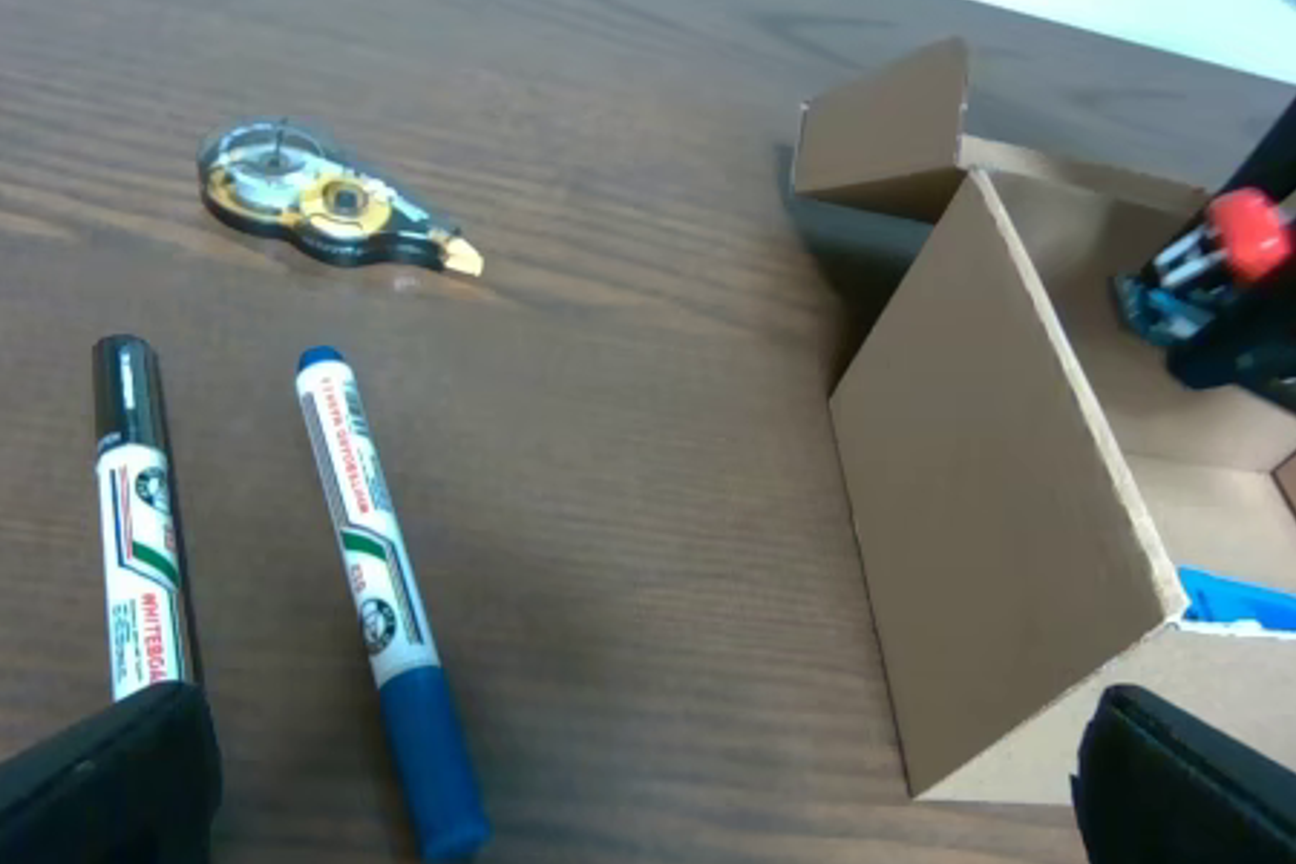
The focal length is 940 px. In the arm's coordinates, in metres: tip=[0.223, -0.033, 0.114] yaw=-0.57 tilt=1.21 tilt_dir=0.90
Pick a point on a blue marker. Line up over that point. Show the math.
Blue marker: pixel (393, 620)
Where the gripper would land: below the image
Error right in the image ≈ -0.028 m
Error up in the image ≈ 0.068 m
Image right, in the arm's axes = (cos(yaw), sin(yaw)) = (cos(-0.57), sin(-0.57)) = (0.842, -0.540)
Image up, in the arm's axes = (-sin(yaw), cos(yaw)) = (0.540, 0.842)
Move = error right × image right + error up × image up = -0.028 × (0.842, -0.540) + 0.068 × (0.540, 0.842) = (0.013, 0.072) m
Target = tip + move = (0.223, -0.033) + (0.013, 0.072) = (0.236, 0.039) m
Length of the move = √(0.013² + 0.072²) = 0.073 m
Lined up before moving (within 0.02 m)? 0.073 ≥ 0.02, so no
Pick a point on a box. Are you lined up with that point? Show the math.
Box: pixel (1058, 476)
Where the gripper would land: below the image
Error right in the image ≈ 0.105 m
Error up in the image ≈ 0.086 m
Image right, in the arm's axes = (cos(yaw), sin(yaw)) = (cos(-0.57), sin(-0.57)) = (0.842, -0.540)
Image up, in the arm's axes = (-sin(yaw), cos(yaw)) = (0.540, 0.842)
Move = error right × image right + error up × image up = 0.105 × (0.842, -0.540) + 0.086 × (0.540, 0.842) = (0.135, 0.016) m
Target = tip + move = (0.223, -0.033) + (0.135, 0.016) = (0.358, -0.017) m
Length of the move = √(0.135² + 0.016²) = 0.136 m
Lined up (within 0.02 m)? 0.136 ≥ 0.02, so no
